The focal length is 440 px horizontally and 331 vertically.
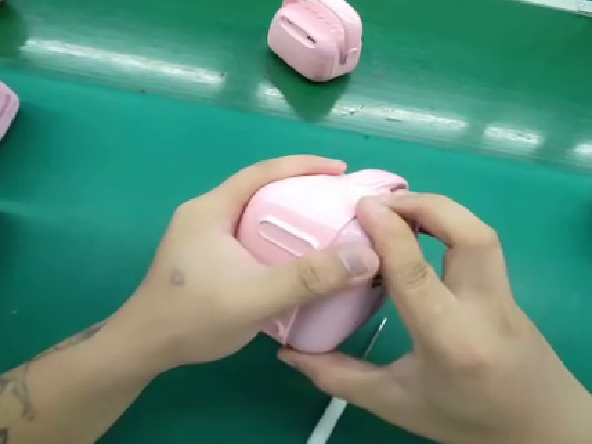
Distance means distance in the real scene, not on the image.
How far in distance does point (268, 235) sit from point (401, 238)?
0.061 metres

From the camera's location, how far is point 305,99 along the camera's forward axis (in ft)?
1.510

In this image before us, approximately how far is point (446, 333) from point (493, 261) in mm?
42

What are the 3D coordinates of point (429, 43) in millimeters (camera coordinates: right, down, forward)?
(183, -317, 528)

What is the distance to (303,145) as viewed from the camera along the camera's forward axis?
0.425 meters

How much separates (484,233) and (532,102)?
421 millimetres

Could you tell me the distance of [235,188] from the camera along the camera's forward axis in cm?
22.2

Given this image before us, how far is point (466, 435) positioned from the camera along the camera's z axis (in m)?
0.205

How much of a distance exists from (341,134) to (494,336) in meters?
0.304

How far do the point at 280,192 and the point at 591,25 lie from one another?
69.2 centimetres

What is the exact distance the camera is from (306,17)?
1.297 feet

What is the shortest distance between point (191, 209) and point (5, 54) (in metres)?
0.434

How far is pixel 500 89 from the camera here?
503 millimetres

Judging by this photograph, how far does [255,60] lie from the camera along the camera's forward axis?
46.8 cm

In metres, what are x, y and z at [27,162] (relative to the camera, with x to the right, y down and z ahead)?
(-0.239, -0.071, 0.396)

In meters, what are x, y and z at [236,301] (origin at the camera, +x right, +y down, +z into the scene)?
(-0.023, 0.039, 0.189)

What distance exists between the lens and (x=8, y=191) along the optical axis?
38.7 cm

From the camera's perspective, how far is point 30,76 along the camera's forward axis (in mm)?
446
